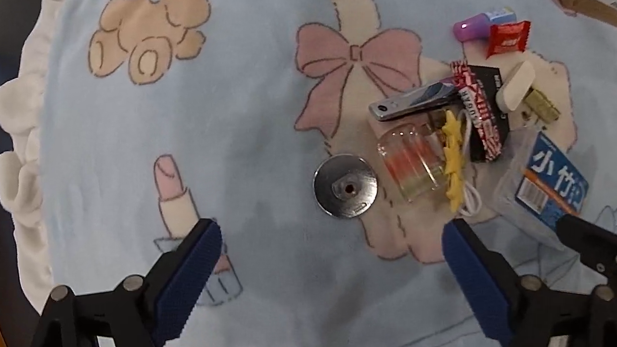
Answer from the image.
I'm trying to figure out the layout here. Is the blue label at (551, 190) on the left or the right of the round metal disc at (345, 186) in the photo? right
Can you confirm whether the round metal disc is wider than 9 centimeters? Yes or no? No
